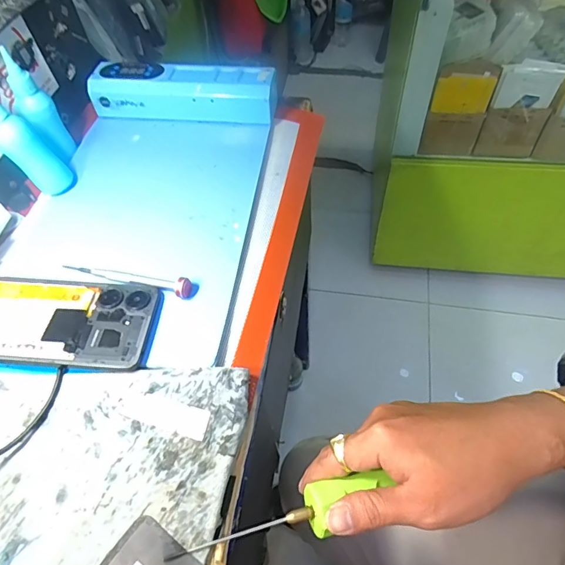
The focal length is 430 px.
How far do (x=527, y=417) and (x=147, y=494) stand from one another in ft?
0.833

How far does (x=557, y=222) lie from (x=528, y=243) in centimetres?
9.7

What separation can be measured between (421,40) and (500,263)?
0.762 m

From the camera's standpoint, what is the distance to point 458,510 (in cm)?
25.7

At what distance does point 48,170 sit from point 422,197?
893mm

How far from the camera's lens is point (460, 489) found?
0.257 metres

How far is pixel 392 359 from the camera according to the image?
137.4 cm

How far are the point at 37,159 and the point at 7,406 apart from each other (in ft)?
0.755

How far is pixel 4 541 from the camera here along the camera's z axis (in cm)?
27.8

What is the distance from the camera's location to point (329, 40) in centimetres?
216.9

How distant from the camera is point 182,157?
47.2cm

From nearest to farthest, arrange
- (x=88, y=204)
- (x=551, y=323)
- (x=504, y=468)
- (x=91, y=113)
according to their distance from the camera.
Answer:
1. (x=504, y=468)
2. (x=88, y=204)
3. (x=91, y=113)
4. (x=551, y=323)

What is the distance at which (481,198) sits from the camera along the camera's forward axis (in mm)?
1078

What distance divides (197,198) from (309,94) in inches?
75.09

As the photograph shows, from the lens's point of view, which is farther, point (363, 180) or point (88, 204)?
point (363, 180)

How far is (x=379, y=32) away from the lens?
7.246ft

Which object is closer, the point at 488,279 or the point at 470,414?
the point at 470,414

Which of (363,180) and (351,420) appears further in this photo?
(363,180)

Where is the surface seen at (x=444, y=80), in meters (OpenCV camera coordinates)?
(0.313, -0.391, 0.831)

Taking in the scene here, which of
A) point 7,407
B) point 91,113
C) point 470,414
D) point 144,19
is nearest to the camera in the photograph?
point 470,414

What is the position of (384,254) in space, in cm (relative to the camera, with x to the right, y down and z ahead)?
(30.8, -8.6, 129.4)

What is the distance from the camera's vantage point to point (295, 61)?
200.1 cm

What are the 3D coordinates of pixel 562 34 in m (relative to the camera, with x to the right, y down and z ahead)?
(0.578, -0.512, 0.889)
